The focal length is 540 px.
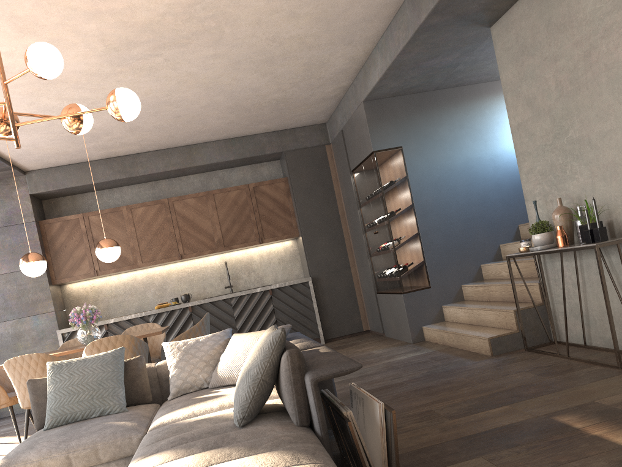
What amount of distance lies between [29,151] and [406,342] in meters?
4.90

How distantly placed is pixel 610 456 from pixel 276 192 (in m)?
6.05

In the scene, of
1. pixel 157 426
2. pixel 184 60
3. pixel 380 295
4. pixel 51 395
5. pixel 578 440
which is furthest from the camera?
pixel 380 295

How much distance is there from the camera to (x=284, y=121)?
7360 millimetres

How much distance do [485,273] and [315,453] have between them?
15.2ft

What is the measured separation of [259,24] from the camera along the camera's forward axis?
178 inches

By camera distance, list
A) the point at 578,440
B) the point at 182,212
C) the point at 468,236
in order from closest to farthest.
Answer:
the point at 578,440 < the point at 468,236 < the point at 182,212

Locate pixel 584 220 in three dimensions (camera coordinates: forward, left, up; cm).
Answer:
(388, -195, 9)

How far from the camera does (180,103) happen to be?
5.90 metres

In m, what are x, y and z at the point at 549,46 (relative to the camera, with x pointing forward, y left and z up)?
(4.12, -1.75, 1.36)

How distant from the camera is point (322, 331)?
24.4 ft

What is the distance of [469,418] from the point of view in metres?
3.05

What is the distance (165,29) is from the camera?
14.1ft

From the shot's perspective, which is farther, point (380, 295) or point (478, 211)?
point (380, 295)

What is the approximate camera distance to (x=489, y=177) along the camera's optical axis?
6.34 metres

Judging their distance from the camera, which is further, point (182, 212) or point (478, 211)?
point (182, 212)

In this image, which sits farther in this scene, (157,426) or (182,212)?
(182,212)

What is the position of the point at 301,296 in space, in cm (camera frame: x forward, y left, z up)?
(746, 13, -88)

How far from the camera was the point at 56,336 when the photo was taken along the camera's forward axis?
6952 millimetres

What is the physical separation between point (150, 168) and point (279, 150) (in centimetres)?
177

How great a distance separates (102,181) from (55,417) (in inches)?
177

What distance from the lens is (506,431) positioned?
272cm

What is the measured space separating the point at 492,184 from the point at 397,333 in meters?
2.06
